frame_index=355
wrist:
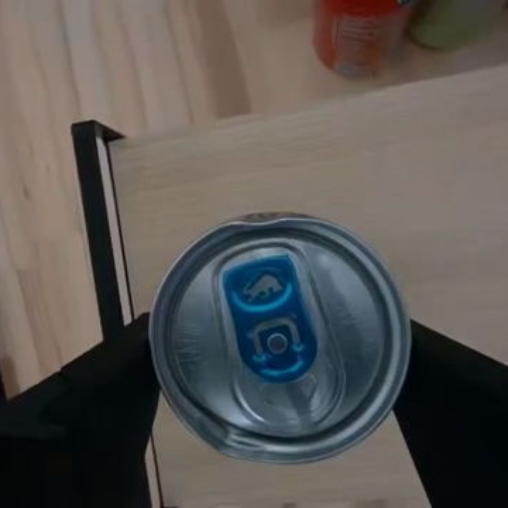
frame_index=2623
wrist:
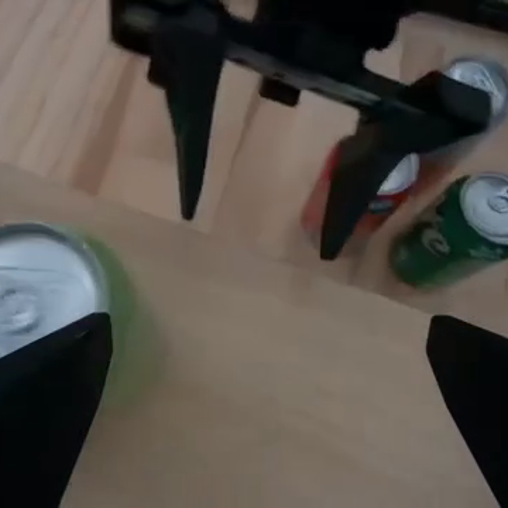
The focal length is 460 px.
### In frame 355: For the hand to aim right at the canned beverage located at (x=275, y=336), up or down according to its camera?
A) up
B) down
A

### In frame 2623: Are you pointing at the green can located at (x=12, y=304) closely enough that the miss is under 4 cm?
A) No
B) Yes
A

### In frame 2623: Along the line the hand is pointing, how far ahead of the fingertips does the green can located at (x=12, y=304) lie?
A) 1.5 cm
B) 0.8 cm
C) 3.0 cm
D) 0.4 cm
C

